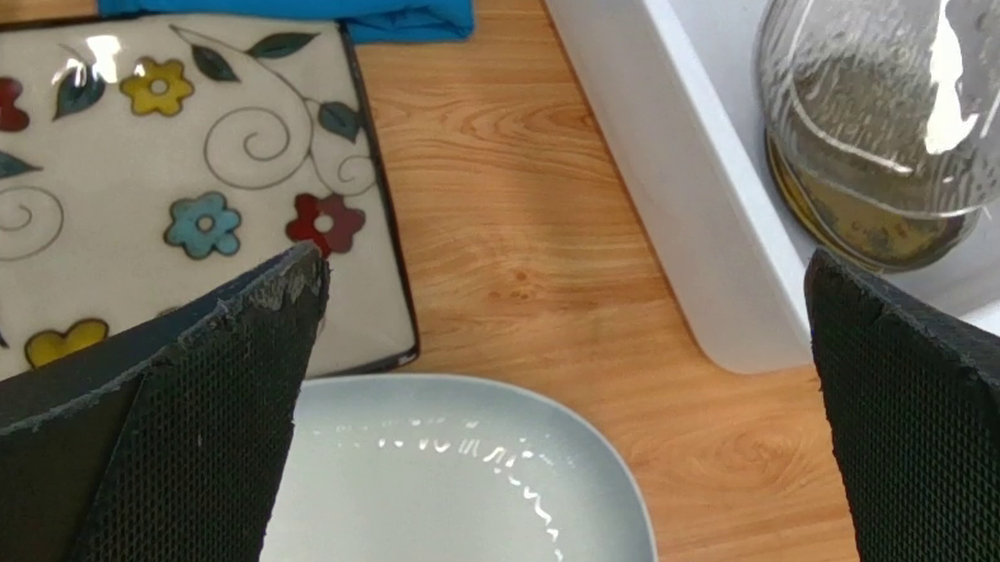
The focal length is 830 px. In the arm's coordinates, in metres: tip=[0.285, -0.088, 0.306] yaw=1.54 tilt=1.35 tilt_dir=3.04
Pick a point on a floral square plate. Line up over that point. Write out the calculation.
Floral square plate: at (145, 149)
Spot straight below the gripper: (392, 458)
Gap right in the picture ≈ -0.142 m
Gap up in the picture ≈ 0.145 m
Picture right, in the arm's axes = (cos(yaw), sin(yaw)) = (cos(1.54), sin(1.54)) = (0.031, 1.000)
Picture up, in the arm's axes = (-sin(yaw), cos(yaw)) = (-1.000, 0.031)
Move = gap right × picture right + gap up × picture up = -0.142 × (0.031, 1.000) + 0.145 × (-1.000, 0.031) = (-0.149, -0.138) m
Target = tip + move = (0.285, -0.088) + (-0.149, -0.138) = (0.136, -0.226) m
Length of the move = √((-0.149)² + (-0.138)²) = 0.203 m
Lined up before the move (within 0.02 m)? 0.203 ≥ 0.02, so no
